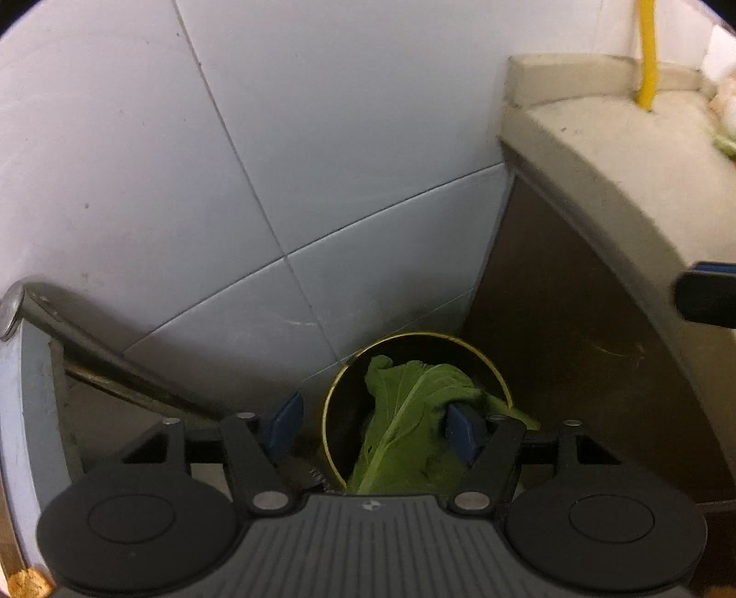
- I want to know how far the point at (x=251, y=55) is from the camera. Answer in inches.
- 5.0 in
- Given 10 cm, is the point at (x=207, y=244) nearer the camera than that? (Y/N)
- N
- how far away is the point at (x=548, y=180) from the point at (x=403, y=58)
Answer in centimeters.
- 14.3 cm
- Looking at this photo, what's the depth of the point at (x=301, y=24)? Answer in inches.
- 4.8 in
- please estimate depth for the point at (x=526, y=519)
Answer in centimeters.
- 5.0 cm
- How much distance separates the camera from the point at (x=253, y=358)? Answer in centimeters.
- 35.3 cm
